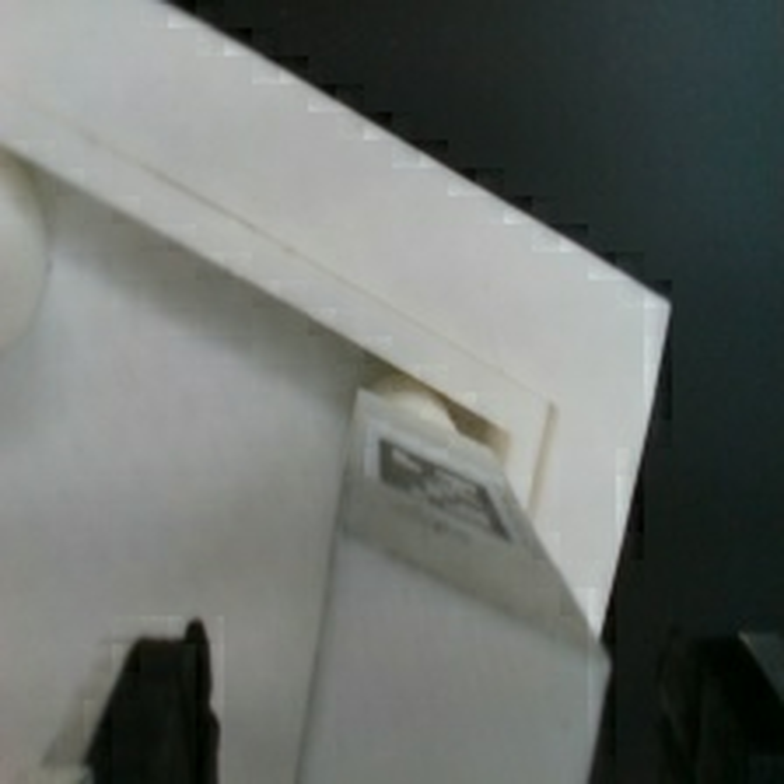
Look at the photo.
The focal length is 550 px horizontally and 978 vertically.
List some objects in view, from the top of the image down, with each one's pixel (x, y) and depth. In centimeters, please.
- white round object: [22, 225], 13.2 cm
- white round object: [400, 390], 12.9 cm

